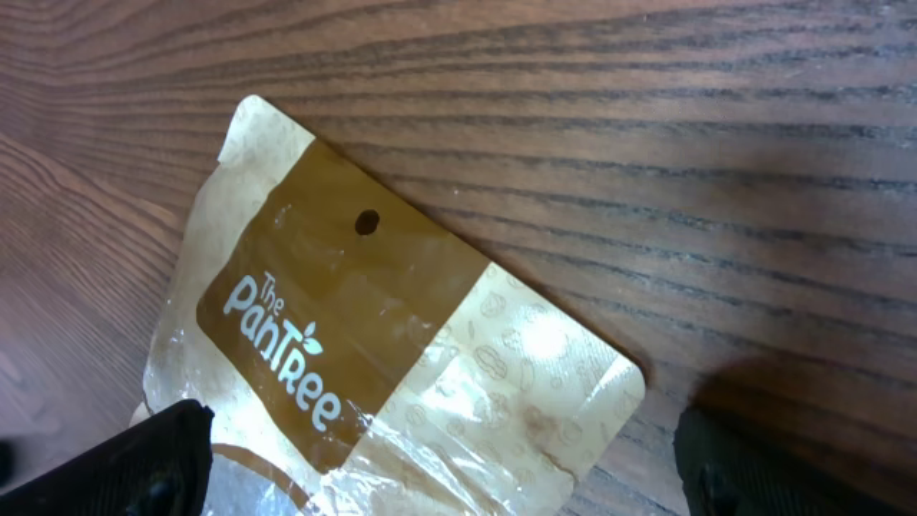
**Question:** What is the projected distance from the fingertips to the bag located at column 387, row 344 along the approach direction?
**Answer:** The gripper's remaining advance to be level with the bag located at column 387, row 344 is 3.1 centimetres.

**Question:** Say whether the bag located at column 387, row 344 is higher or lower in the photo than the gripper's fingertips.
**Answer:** In the photo, the bag located at column 387, row 344 appears higher than the gripper's fingertips.

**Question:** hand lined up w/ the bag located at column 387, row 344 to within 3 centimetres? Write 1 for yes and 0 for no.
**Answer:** 1

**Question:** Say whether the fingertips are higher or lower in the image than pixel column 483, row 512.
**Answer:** The fingertips are higher in the image.

